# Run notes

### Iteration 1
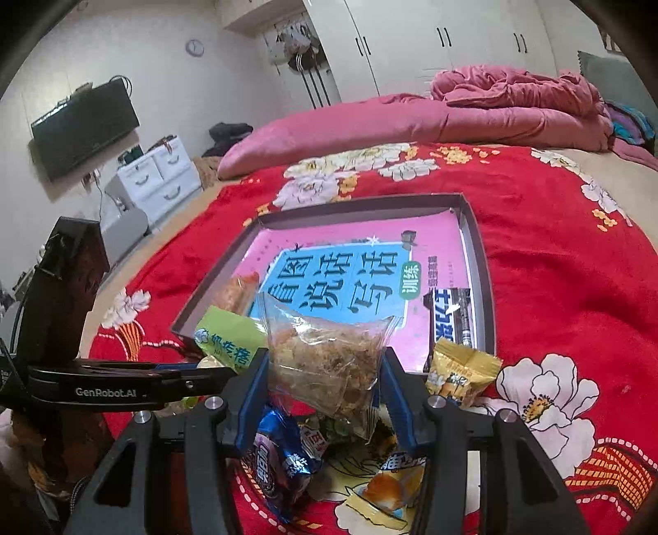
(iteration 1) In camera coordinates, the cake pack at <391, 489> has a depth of 97 millimetres.

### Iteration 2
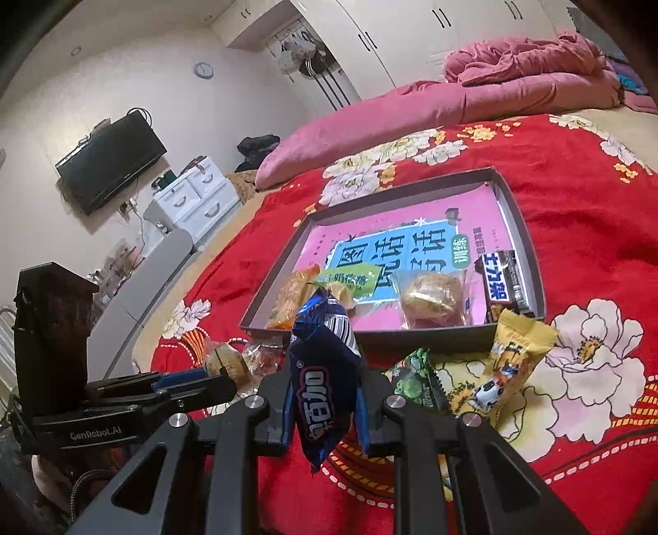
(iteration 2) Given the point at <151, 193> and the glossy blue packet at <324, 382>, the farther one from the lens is the point at <151, 193>.
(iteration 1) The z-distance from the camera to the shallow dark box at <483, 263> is 182 millimetres.

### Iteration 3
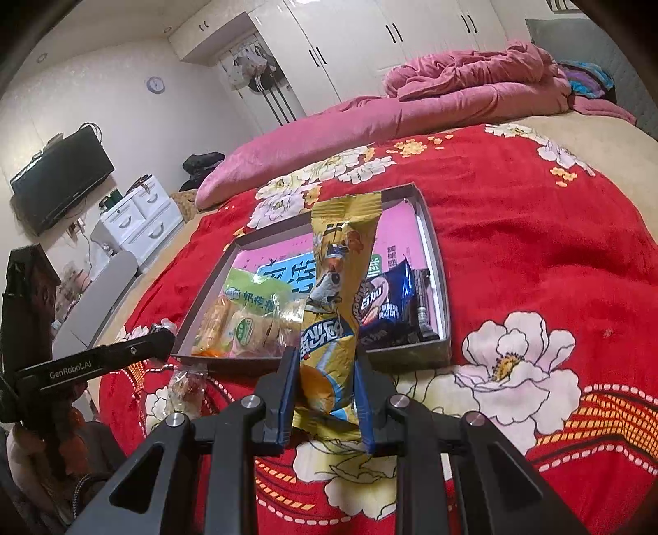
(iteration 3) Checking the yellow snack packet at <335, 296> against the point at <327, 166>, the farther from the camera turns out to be the point at <327, 166>.
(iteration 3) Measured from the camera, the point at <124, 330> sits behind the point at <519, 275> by 239 millimetres.
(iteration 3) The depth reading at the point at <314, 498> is 125 millimetres.
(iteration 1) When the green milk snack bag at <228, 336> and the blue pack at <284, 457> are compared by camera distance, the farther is the green milk snack bag.
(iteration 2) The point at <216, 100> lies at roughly 1821 millimetres from the camera.
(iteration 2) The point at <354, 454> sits 152 millimetres from the camera.
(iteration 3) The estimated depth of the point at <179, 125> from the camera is 1836 millimetres.
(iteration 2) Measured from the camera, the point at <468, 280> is 201 millimetres away.
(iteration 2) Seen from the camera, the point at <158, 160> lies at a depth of 1442 millimetres.
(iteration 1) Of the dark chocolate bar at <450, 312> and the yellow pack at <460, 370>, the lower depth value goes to the yellow pack.
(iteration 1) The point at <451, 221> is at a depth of 261 millimetres.
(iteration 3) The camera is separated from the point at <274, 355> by 205 millimetres.
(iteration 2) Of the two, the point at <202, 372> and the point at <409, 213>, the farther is the point at <409, 213>.
